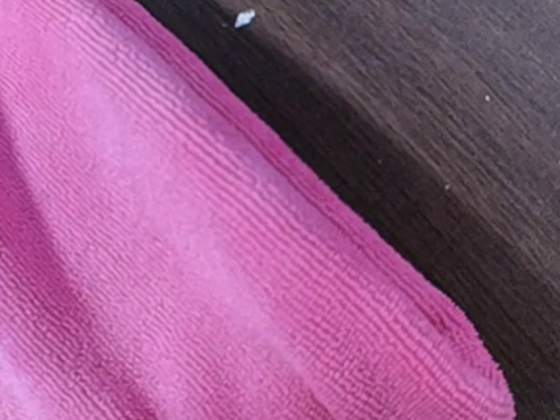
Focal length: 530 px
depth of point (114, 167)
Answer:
3.8 inches
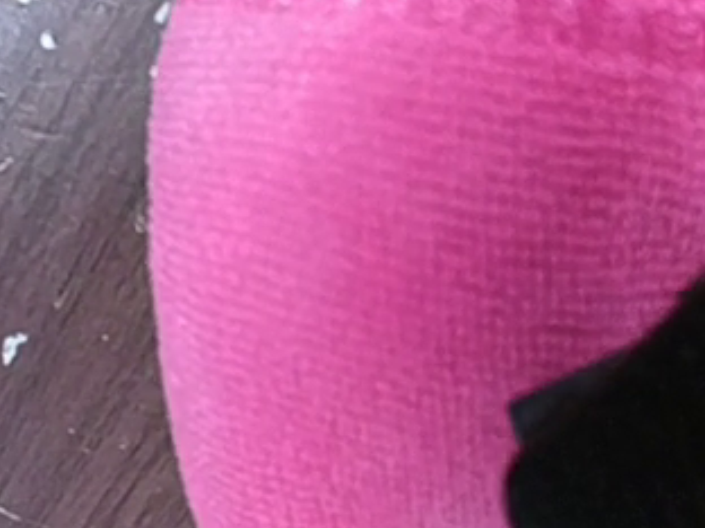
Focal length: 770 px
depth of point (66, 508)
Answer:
4.7 inches
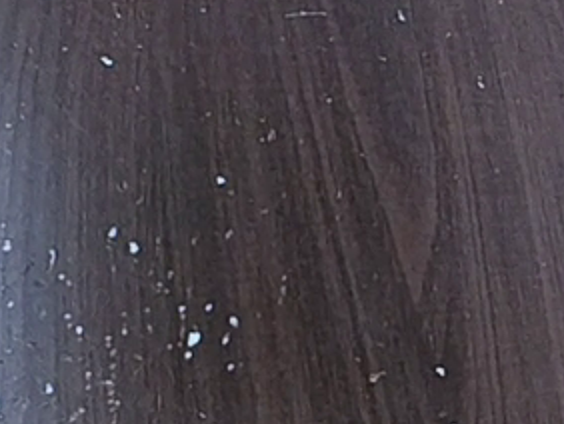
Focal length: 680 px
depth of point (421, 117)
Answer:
11.0 inches
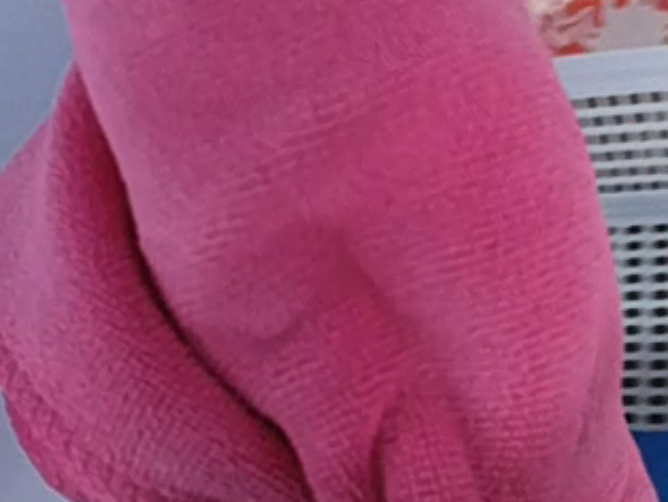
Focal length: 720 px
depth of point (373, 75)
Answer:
2.7 inches
